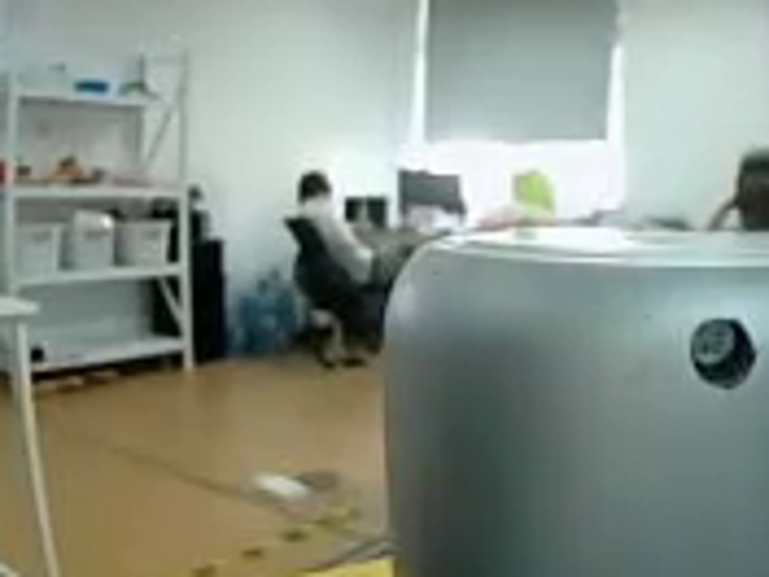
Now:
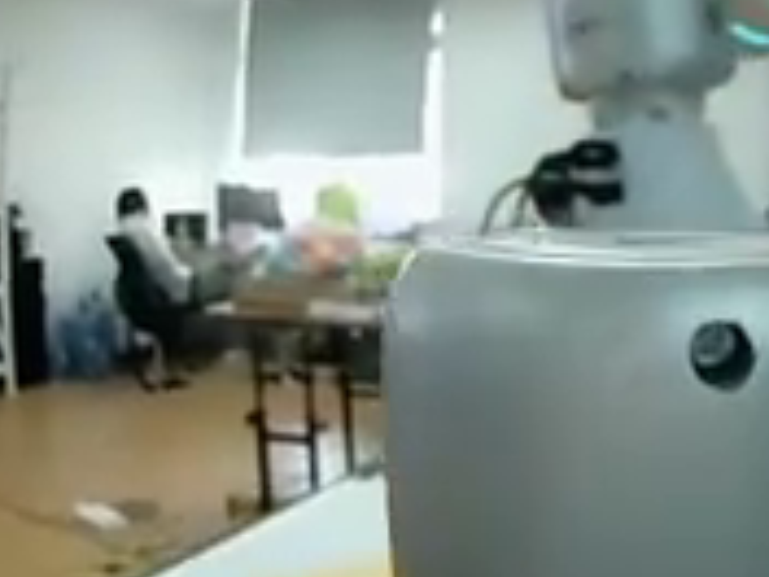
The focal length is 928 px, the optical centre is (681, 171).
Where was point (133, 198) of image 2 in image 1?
[314, 182]
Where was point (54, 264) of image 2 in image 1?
[234, 245]
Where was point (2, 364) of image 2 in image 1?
[180, 341]
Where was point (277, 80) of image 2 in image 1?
[458, 70]
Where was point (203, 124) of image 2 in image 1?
[385, 111]
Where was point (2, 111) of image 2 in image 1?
[182, 98]
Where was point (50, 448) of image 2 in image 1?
[228, 421]
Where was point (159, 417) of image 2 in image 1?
[338, 393]
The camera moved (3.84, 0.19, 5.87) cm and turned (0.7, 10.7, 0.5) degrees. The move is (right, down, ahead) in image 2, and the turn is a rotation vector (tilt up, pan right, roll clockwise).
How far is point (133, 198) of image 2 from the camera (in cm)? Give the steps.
Same point in image 1: (314, 182)
Lens distortion: too large to triangulate
Depth by eye: about 484.1 cm
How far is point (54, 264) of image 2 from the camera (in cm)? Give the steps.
Same point in image 1: (234, 245)
Lens distortion: too large to triangulate
Depth by eye: about 443.4 cm
